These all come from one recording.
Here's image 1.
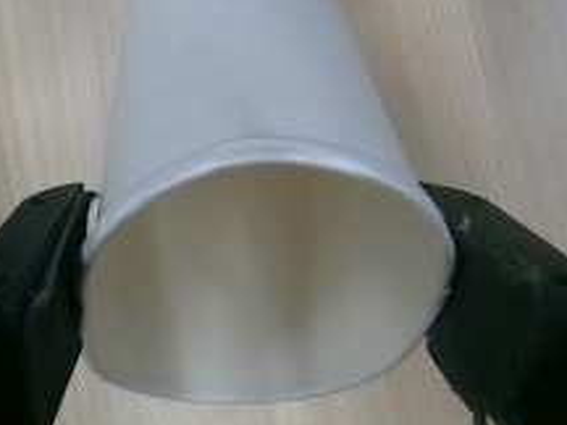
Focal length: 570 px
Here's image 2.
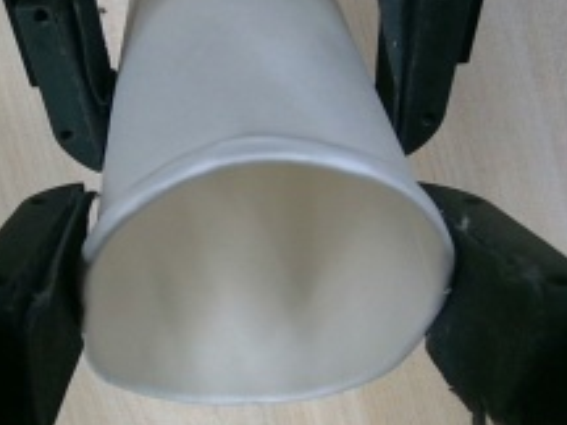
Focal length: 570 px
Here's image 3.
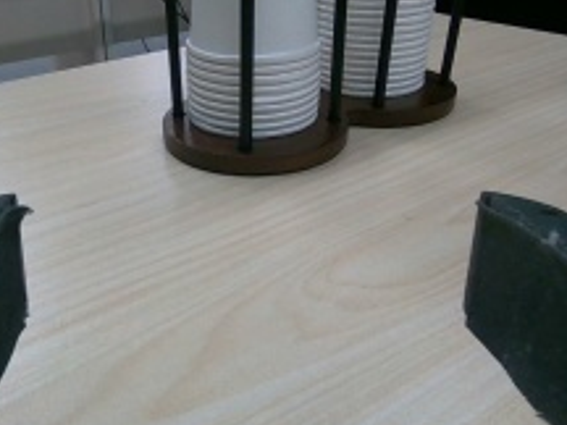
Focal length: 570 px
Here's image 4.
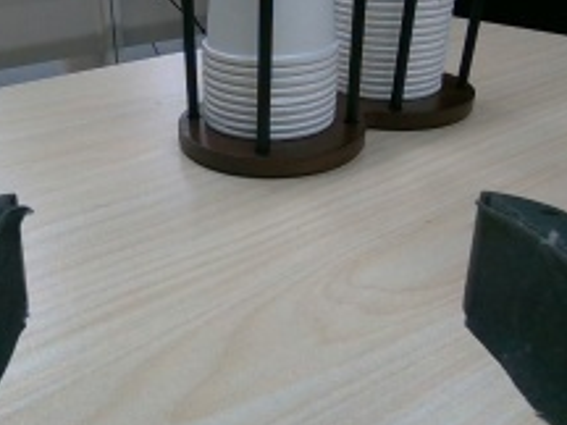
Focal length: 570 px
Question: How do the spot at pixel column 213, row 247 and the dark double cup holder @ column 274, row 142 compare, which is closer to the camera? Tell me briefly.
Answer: The spot at pixel column 213, row 247 is the nearer one.

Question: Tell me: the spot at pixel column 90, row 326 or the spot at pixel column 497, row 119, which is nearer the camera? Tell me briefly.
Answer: The spot at pixel column 90, row 326 is in front.

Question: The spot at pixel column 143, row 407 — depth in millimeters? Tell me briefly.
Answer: Maybe 163 millimeters.

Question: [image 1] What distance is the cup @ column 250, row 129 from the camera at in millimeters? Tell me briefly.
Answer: 66 millimeters or so.

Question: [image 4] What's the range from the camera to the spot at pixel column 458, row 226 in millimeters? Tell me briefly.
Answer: 258 millimeters, roughly.

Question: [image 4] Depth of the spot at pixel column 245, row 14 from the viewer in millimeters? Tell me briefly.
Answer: It's 273 millimeters away.

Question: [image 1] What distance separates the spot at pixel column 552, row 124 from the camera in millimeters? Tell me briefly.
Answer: It's roughly 195 millimeters from the lens.

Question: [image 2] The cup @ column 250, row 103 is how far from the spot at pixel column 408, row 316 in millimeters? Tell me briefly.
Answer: roughly 36 millimeters

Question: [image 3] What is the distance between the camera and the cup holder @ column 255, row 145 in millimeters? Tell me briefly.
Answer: Roughly 295 millimeters from the viewpoint.

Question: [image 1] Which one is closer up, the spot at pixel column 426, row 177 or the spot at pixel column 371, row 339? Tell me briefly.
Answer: The spot at pixel column 371, row 339 is closer.

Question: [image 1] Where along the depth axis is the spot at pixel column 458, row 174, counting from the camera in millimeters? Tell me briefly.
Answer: Somewhere near 197 millimeters.

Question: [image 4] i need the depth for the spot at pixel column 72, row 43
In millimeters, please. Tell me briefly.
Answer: Estimated at 1497 millimeters.

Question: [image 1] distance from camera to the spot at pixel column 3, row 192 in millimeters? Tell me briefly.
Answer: It's roughly 210 millimeters from the lens.

